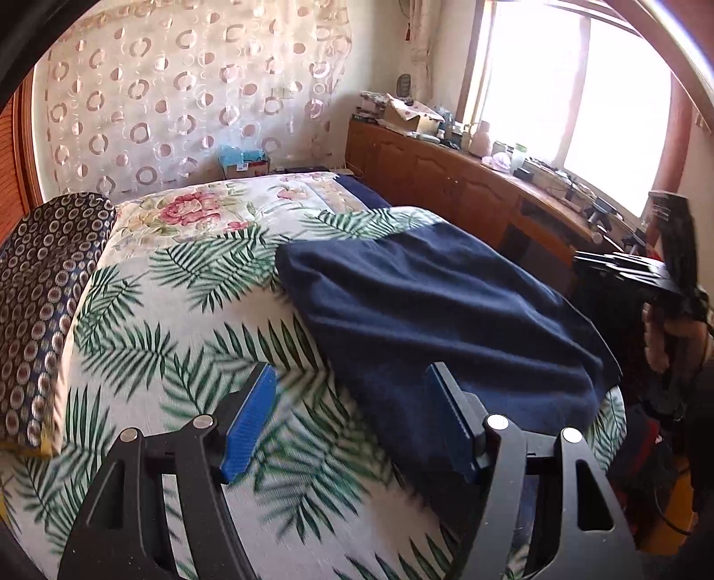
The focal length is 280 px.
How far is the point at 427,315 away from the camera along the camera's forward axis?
8.71 inches

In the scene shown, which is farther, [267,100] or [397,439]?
[267,100]

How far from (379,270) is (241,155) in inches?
69.86

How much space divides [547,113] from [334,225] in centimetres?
169.6

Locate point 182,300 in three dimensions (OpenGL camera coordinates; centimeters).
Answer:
(-16.3, 0.0, -23.1)

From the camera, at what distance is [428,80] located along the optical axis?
59.74 inches

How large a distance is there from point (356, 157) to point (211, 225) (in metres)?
1.508

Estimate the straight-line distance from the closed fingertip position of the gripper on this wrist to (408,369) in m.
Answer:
0.071

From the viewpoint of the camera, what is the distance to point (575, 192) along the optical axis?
100.1 cm

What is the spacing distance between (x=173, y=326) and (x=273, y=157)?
1.932 meters

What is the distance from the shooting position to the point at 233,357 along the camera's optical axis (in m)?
0.198

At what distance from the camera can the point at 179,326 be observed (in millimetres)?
209

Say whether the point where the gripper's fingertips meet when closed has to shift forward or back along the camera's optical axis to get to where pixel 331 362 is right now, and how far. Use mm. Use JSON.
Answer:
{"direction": "forward", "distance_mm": 69}

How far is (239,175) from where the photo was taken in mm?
1541

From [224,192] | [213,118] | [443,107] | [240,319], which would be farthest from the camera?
[443,107]

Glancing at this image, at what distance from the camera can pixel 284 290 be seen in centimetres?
26.1

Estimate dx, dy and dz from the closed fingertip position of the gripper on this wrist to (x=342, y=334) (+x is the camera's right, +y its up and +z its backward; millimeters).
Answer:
(-6, 9, -73)

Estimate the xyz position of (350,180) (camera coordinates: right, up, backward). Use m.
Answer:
(0.001, 0.627, -1.352)

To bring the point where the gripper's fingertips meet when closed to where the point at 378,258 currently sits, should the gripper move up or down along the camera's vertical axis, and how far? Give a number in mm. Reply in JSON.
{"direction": "up", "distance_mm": 76}

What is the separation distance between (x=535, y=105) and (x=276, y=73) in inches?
66.85

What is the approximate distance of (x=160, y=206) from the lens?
0.914 meters

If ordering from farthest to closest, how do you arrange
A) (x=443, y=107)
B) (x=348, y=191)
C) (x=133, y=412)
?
(x=443, y=107)
(x=348, y=191)
(x=133, y=412)

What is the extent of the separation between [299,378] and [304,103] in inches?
80.44

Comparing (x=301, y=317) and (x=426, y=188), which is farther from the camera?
(x=426, y=188)

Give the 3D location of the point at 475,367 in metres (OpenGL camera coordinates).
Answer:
(0.093, -0.051, -0.186)

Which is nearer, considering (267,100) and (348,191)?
(348,191)

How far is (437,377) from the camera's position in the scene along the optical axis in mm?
97
